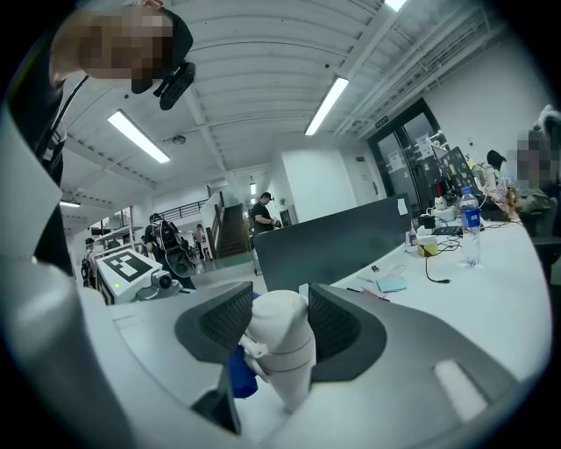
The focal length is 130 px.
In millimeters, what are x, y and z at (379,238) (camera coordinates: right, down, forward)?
(426, 85, 491)

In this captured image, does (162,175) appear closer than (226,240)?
Yes

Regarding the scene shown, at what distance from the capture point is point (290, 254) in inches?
15.83

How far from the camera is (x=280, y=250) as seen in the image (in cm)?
39.6

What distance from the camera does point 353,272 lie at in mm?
456

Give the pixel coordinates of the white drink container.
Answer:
(282, 338)

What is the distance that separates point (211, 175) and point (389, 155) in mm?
4680

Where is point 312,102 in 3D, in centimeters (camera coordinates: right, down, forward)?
(55.3, -205.9, 185.3)

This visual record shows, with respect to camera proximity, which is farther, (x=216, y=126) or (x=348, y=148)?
(x=348, y=148)

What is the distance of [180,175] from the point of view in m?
2.95

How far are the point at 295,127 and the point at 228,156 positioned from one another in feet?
5.59

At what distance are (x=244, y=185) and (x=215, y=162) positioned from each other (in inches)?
55.78

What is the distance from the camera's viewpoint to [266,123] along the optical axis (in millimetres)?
2191

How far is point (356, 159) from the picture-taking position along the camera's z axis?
2910 millimetres

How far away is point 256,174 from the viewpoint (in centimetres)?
412.9

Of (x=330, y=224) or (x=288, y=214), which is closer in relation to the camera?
(x=330, y=224)

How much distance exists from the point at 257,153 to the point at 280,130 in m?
0.95

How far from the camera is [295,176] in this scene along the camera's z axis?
2.52 meters
